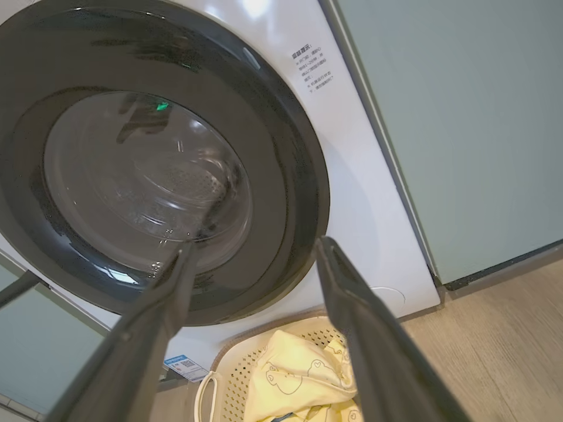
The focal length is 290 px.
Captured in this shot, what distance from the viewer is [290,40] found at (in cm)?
29.2

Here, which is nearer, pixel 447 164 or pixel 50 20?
pixel 50 20

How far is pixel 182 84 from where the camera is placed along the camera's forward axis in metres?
0.29

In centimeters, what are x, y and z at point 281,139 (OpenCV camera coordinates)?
(-0.1, -7.7, 31.3)

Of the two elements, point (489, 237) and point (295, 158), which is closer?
point (295, 158)

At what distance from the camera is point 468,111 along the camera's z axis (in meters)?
0.35

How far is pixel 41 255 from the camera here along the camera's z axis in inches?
16.02

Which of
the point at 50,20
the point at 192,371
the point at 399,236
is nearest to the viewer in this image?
the point at 50,20

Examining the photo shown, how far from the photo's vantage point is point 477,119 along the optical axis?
35.8cm

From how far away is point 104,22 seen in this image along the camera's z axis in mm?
249

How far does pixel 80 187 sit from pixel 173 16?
282mm

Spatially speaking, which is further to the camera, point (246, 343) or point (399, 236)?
point (246, 343)

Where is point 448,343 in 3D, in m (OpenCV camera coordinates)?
(0.296, 0.236, 0.523)

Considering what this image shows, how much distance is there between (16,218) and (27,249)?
0.06m

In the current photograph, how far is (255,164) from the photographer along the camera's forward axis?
34.2 cm

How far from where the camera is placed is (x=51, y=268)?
42.0 cm

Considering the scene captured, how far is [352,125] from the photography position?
34.8cm

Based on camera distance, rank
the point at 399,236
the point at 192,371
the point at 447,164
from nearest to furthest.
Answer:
the point at 447,164 < the point at 399,236 < the point at 192,371

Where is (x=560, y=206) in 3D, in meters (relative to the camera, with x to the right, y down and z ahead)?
(0.419, -0.007, 0.445)

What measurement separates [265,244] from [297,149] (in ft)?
0.52

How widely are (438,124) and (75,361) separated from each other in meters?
0.86

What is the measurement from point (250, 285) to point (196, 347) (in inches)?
10.58

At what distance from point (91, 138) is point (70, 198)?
0.11 metres
